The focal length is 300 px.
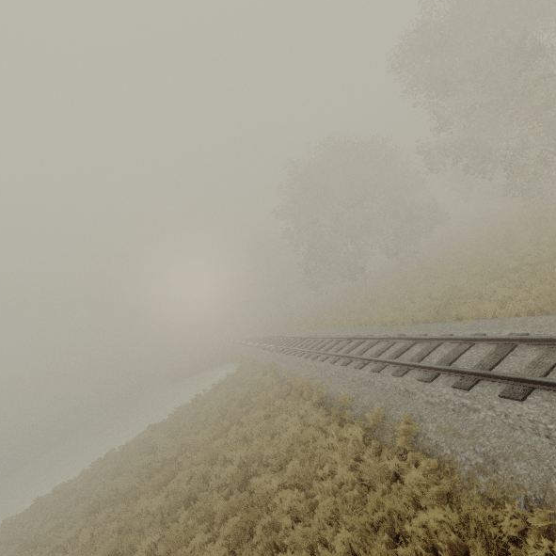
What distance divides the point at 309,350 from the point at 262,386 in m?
3.55

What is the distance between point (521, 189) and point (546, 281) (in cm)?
1802

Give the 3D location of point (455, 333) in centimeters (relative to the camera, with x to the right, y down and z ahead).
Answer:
(598, 185, 994)

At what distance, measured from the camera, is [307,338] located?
22180mm

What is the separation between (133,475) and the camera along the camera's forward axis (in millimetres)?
14937

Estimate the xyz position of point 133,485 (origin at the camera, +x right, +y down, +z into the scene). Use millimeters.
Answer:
(-6567, 9468, 14158)

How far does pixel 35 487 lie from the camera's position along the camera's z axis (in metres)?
32.8

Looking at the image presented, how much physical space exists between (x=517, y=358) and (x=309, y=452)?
6.01 m

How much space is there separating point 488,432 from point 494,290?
9125 millimetres

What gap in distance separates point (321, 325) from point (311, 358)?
358 inches

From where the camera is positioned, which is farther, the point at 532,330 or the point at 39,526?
the point at 39,526

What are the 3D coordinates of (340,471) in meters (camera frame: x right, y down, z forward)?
(1.47, 4.51, 7.07)

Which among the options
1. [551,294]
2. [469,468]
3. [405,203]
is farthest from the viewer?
[405,203]

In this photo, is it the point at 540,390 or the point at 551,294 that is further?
the point at 551,294

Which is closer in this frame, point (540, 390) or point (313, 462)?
point (540, 390)

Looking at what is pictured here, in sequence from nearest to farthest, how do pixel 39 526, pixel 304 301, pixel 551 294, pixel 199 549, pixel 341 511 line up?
pixel 341 511 → pixel 199 549 → pixel 551 294 → pixel 39 526 → pixel 304 301

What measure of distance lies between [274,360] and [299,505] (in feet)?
50.8

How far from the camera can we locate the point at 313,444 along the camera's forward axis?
31.5 feet

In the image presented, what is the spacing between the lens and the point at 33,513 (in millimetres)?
18831

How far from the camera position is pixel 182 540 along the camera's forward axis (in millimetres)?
7910

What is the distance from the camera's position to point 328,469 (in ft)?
25.2
